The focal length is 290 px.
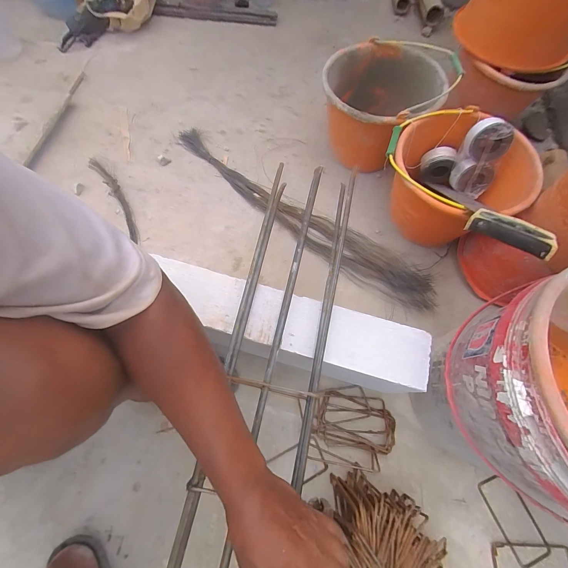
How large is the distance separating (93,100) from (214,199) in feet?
2.250

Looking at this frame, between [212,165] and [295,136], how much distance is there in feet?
0.978

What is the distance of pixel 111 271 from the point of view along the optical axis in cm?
22.7

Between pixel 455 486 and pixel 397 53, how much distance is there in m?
1.100

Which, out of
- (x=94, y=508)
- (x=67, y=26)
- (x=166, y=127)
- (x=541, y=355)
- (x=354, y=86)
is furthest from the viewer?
(x=67, y=26)

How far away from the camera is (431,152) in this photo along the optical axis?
2.447 feet

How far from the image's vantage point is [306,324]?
1.641 ft

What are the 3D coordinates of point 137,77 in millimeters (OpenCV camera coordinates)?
(-622, -876, 1215)

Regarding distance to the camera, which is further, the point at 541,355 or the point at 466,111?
the point at 466,111

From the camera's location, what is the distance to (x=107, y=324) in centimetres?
22.7

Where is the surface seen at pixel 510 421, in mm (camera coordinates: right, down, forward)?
(264, 160, 334)

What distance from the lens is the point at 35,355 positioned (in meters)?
0.191

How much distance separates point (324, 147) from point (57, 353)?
93.2 centimetres

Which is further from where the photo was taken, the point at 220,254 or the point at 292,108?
the point at 292,108

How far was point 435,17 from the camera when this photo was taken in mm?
1108

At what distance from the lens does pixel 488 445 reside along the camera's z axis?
0.420m

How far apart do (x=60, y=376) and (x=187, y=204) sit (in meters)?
0.757

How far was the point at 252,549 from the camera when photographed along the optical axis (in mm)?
251

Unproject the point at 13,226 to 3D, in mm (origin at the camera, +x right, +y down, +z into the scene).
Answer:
(-160, -34, 170)

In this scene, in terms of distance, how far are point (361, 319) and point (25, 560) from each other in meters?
0.780

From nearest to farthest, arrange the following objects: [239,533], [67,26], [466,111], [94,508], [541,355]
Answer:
[239,533] < [541,355] < [94,508] < [466,111] < [67,26]

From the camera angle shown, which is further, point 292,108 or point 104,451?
point 292,108

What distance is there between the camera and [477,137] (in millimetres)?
662
